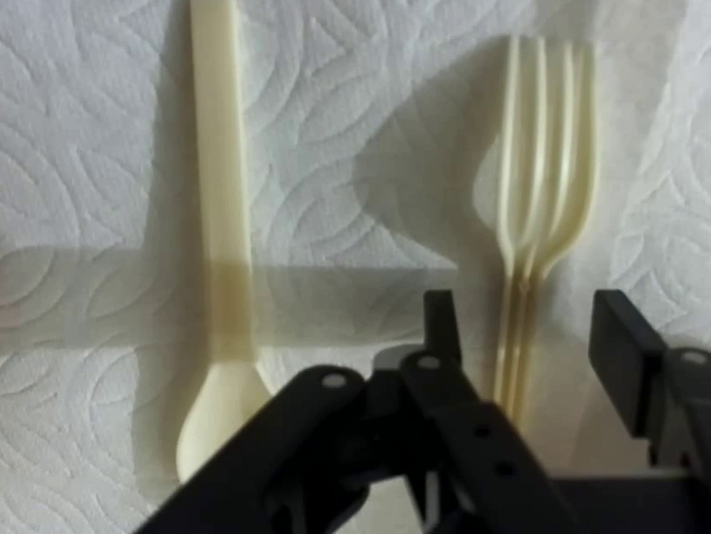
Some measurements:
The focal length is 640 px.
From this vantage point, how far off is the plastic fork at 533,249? 16.2 centimeters
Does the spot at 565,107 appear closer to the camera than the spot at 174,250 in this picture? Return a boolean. True
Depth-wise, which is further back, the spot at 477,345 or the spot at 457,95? The spot at 477,345
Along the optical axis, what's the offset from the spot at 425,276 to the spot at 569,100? -2.5 centimeters
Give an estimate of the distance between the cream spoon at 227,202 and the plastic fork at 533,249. 7.9 centimeters
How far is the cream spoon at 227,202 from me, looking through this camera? 16.0 centimeters
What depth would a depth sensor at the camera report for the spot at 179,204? 16.6 centimeters
